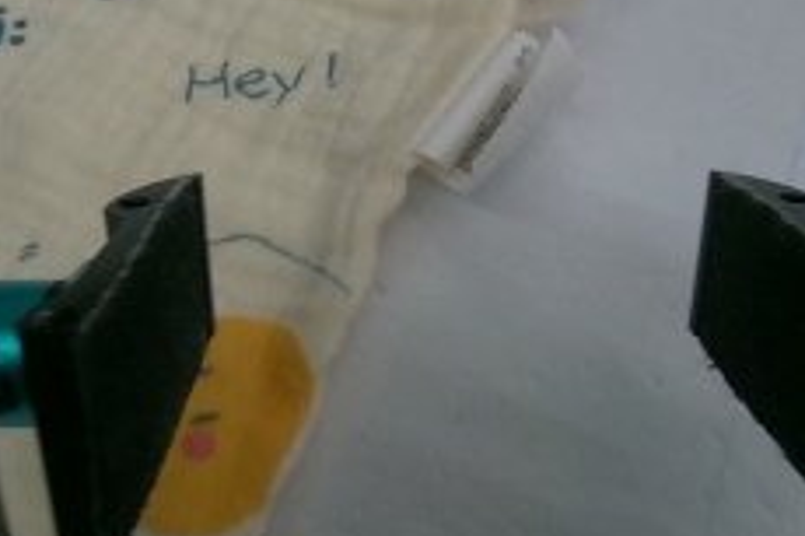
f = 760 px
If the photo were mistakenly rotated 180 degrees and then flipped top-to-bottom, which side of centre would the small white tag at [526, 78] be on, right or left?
left
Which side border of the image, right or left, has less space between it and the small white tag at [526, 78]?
right
